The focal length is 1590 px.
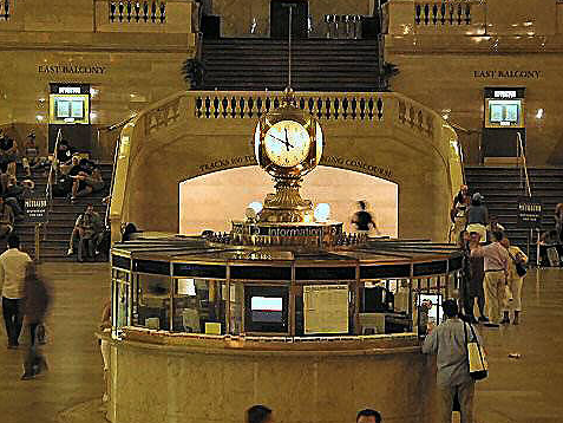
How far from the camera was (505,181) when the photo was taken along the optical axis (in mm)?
30452

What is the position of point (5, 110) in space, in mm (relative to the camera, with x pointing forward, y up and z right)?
(33394, 2117, -5794)

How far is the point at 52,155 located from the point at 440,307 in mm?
19478

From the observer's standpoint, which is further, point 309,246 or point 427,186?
point 427,186

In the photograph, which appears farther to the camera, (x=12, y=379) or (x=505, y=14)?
(x=505, y=14)

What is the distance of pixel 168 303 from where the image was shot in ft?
41.6

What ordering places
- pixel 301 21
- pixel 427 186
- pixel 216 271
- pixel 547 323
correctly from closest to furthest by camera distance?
pixel 216 271, pixel 547 323, pixel 427 186, pixel 301 21

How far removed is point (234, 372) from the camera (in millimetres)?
12397

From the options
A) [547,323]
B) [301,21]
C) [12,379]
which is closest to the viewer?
[12,379]

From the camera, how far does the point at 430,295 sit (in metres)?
12.9

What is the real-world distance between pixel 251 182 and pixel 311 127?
18544mm

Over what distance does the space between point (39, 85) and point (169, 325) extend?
2126cm

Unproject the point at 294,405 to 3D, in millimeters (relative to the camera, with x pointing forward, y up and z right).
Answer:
(12406, -1512, 101)

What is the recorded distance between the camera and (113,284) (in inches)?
524

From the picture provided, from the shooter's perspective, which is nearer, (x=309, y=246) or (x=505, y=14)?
(x=309, y=246)

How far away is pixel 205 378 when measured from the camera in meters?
12.5

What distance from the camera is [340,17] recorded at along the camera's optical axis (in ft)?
132

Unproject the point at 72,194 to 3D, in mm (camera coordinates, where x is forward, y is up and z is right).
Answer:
(29107, 313, -3819)

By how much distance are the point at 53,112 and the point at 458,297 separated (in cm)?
2083

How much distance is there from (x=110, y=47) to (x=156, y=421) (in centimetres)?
2097

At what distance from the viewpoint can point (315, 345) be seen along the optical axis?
1237 cm

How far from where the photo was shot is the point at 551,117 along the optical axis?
33.5 m

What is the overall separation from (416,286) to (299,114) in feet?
6.12
